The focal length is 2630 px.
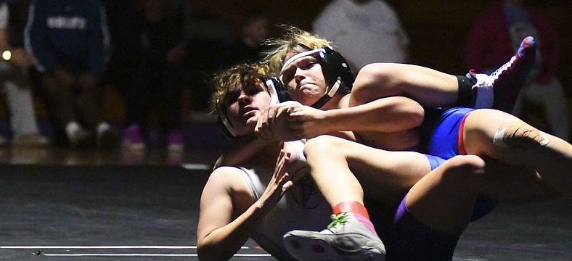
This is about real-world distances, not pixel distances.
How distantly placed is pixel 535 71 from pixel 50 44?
333 cm

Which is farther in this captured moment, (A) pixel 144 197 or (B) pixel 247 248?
(A) pixel 144 197

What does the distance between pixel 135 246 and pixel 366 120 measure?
5.19ft

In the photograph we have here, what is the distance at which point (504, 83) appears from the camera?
6953mm

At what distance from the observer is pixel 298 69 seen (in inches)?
266

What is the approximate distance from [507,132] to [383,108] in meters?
0.52

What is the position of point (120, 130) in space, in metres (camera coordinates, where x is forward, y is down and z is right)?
(18.49, 0.00, -1.17)

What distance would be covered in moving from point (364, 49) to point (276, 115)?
35.6 ft

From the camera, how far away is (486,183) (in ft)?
20.1

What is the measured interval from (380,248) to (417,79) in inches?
34.5

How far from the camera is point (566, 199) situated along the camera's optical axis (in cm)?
1206

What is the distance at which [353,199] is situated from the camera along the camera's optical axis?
19.6ft

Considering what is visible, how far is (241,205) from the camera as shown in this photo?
21.8ft

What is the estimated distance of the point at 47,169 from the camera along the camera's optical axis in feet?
43.3

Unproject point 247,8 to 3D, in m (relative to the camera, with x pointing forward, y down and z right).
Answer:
(19.62, -0.91, -0.29)

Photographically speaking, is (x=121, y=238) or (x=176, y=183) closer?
(x=121, y=238)

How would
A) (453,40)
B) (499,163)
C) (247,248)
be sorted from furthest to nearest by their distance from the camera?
(453,40), (247,248), (499,163)

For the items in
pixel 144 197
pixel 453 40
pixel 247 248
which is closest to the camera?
pixel 247 248

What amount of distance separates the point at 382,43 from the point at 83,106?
200 cm

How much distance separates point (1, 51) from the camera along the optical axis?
54.8ft

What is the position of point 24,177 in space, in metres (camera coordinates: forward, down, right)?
(12.14, 0.22, -1.21)

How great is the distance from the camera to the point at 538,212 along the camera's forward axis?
10701 mm

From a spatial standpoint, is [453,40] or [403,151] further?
[453,40]
